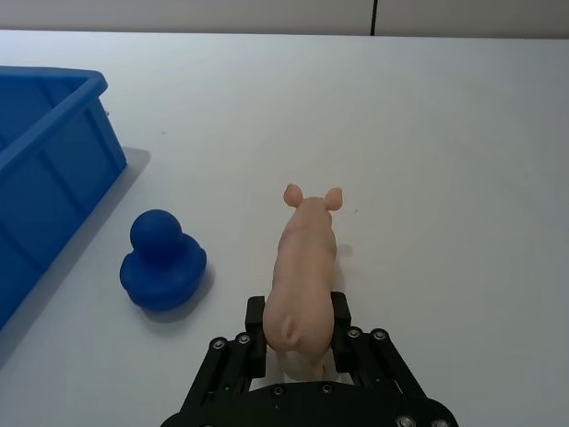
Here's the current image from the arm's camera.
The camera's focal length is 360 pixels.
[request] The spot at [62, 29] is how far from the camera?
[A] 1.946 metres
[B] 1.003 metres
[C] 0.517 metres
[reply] C
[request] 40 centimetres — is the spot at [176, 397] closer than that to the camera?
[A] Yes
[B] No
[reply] A
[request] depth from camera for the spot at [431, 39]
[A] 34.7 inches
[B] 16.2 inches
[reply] B
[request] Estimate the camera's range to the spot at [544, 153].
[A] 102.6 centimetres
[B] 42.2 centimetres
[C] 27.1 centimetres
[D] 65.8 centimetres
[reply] C
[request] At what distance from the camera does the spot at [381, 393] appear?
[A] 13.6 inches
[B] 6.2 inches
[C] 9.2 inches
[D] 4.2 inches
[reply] D
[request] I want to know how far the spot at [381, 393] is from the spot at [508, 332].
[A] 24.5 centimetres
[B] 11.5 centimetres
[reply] B
